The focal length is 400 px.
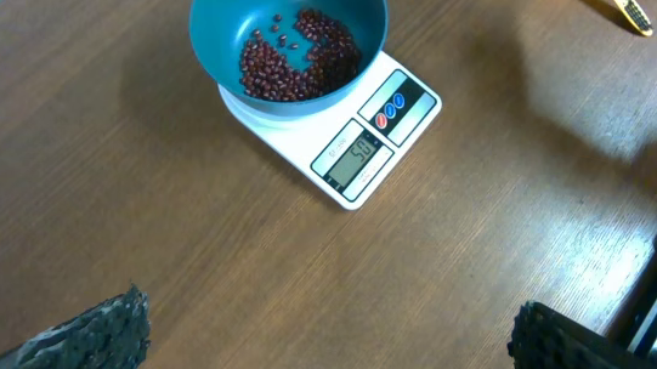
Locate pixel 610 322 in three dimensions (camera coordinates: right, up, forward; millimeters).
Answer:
(266, -130, 364)

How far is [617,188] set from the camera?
396 mm

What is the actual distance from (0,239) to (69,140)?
4.58 inches

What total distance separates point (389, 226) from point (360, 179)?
0.06m

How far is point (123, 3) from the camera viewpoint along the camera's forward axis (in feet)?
1.52

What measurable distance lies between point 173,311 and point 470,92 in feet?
1.23

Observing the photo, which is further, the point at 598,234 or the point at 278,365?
the point at 598,234

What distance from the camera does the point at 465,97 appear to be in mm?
424

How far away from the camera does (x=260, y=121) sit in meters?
0.39

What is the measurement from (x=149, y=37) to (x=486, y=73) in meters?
0.38

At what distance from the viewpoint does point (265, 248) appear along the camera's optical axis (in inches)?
15.20

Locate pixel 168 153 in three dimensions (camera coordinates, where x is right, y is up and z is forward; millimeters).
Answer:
(-167, 32, 414)

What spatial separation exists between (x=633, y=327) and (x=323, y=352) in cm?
28.7

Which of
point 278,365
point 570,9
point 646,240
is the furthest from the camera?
point 570,9

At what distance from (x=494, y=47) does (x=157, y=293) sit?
440 mm

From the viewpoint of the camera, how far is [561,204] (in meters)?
0.39

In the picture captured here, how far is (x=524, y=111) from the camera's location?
1.375ft

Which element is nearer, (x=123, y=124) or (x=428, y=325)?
(x=428, y=325)

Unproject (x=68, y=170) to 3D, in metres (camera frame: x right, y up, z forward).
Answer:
(-0.269, 0.014, 0.411)

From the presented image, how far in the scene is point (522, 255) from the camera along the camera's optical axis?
38.0cm

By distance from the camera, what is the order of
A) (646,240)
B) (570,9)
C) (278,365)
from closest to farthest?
(278,365) < (646,240) < (570,9)

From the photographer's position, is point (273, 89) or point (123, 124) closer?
point (273, 89)

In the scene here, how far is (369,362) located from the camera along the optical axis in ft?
1.17
